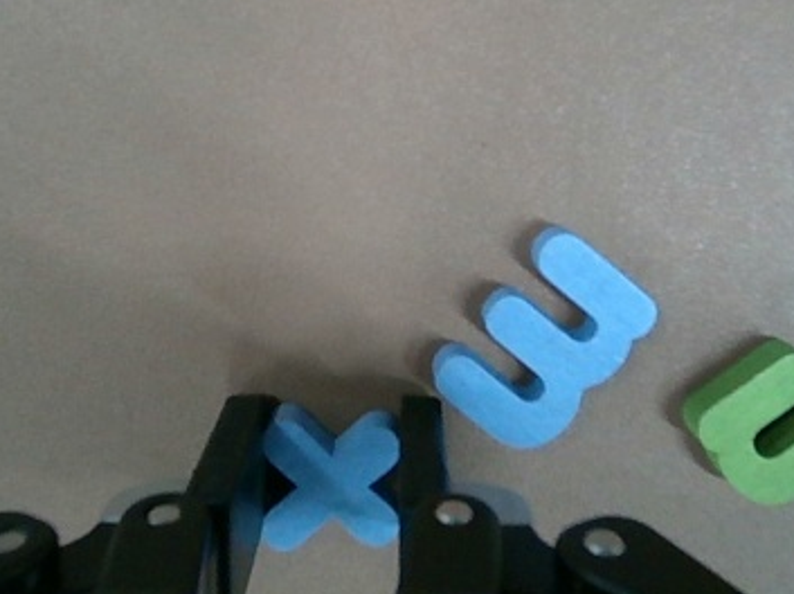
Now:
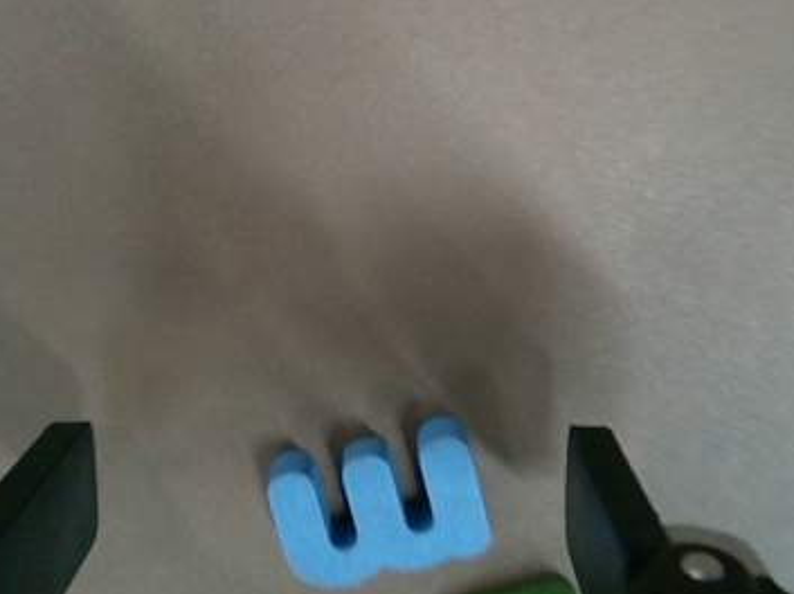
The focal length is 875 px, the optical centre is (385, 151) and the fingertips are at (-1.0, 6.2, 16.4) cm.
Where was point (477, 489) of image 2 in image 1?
[612, 267]
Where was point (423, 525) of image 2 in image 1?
[590, 331]
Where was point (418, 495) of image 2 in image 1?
[571, 312]
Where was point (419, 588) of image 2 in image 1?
[631, 394]
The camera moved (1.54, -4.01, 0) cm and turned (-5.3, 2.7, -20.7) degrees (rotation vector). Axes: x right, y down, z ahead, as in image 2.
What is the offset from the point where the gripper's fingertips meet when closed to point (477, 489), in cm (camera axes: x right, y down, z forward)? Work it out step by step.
Match in image 1: (612, 267)
Lens distortion: small
Without the rotation = (612, 267) rotated by (5.3, -2.7, 20.7) degrees = (527, 250)
Parallax in y = 250 − 489 = -239 px
Pixels from centre = 250 − 151 = 99 px
Depth = (focal length × move down − pixels from centre × move ahead) / parallax = (875 × (-4.01) − 99 × 0) / (-239) = (-3508.75 − 0) / (-239) = -3508.75 / (-239) = 14.7 cm
Right of the camera = (x − centre x) × depth / focal length = (477 − 385) × 14.7 / 875 = 1.5 cm
Down from the camera = (y − centre y) × depth / focal length = (489 − 151) × 14.7 / 875 = 5.7 cm
From the fingertips = (right, down, depth) − fingertips = (1.5, 5.7, 14.7) − (-1.0, 6.2, 16.4) = (2.5, -0.5, -1.7) cm
Between the fingers? maybe
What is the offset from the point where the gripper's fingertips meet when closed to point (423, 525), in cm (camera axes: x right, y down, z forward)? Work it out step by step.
Match in image 1: (590, 331)
Lens distortion: small
Without the rotation = (590, 331) rotated by (5.3, -2.7, 20.7) degrees = (484, 300)
Parallax in y = 300 − 525 = -225 px
Pixels from centre = 300 − 151 = 149 px
Depth = (focal length × move down − pixels from centre × move ahead) / parallax = (875 × (-4.01) − 149 × 0) / (-225) = (-3508.75 − 0) / (-225) = -3508.75 / (-225) = 15.6 cm
Right of the camera = (x − centre x) × depth / focal length = (423 − 385) × 15.6 / 875 = 0.7 cm
Down from the camera = (y − centre y) × depth / focal length = (525 − 151) × 15.6 / 875 = 6.7 cm
From the fingertips = (right, down, depth) − fingertips = (0.7, 6.7, 15.6) − (-1.0, 6.2, 16.4) = (1.7, 0.5, -0.8) cm
Between the fingers? yes
